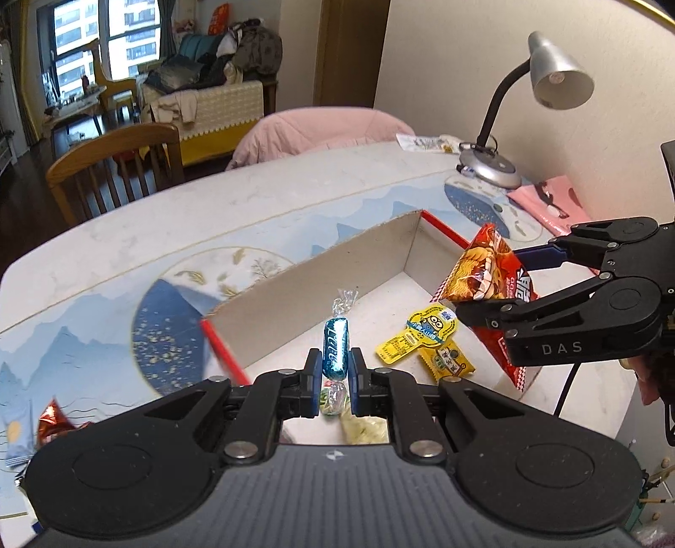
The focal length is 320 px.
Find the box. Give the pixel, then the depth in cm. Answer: [321, 270], 30.9 centimetres
